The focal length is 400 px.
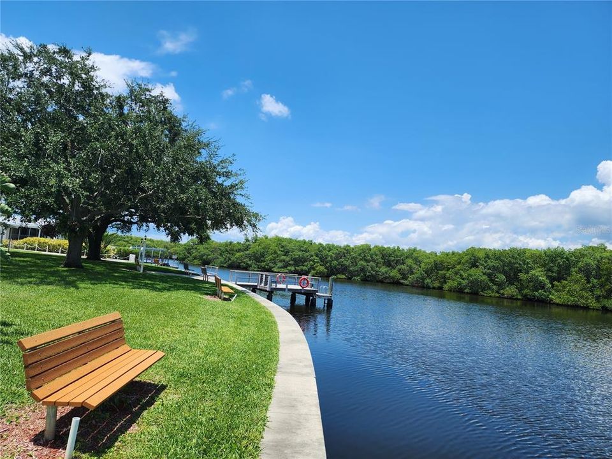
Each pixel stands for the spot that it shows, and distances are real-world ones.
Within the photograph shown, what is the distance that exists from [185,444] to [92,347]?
2085mm

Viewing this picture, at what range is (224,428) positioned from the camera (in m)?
5.03

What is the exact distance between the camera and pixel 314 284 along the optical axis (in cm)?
2978

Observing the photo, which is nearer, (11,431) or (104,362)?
(11,431)

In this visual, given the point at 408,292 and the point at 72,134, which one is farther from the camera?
the point at 408,292

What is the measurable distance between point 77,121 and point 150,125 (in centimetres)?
368

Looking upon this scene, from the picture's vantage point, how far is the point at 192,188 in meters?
22.3

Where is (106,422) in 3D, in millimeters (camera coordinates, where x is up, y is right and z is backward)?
(-2355, -2433, -4820)

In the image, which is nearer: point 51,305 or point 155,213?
point 51,305

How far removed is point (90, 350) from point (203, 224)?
832 inches

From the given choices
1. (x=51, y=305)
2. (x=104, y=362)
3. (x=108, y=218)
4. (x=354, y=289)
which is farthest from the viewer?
(x=354, y=289)

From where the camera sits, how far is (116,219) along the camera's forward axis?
34.2m

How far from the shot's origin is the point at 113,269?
2617 centimetres

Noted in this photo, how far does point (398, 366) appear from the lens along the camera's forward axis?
13398mm

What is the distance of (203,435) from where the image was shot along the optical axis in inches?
188

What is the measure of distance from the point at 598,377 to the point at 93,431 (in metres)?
17.2

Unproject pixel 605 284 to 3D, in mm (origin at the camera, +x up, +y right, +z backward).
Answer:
(-7984, 43338, -57344)

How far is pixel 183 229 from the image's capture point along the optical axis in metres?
28.8

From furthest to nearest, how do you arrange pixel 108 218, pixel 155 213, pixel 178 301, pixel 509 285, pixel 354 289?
pixel 509 285 > pixel 354 289 > pixel 108 218 > pixel 155 213 > pixel 178 301

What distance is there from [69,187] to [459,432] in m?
18.8

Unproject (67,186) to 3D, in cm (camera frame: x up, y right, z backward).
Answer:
(204, -1132, -1878)

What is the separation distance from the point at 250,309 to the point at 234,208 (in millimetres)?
10691

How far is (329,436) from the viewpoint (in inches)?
287
